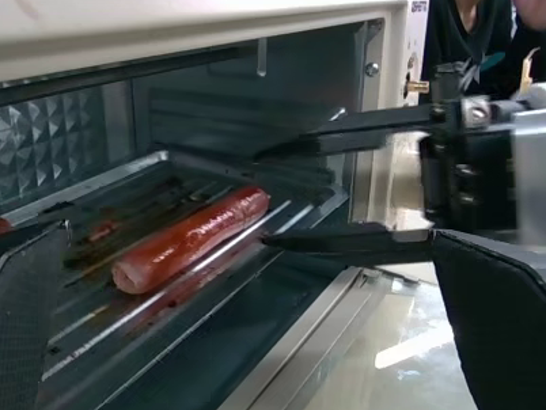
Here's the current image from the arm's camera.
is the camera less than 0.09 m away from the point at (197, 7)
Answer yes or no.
no
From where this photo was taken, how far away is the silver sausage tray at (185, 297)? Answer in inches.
It's roughly 10.5 in from the lens.
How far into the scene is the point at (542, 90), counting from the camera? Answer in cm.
Roughly 18.0 cm.
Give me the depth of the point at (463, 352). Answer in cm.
About 9.4 cm from the camera.
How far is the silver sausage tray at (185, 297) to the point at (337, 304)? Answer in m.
0.107 m
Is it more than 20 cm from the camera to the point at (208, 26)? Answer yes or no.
no
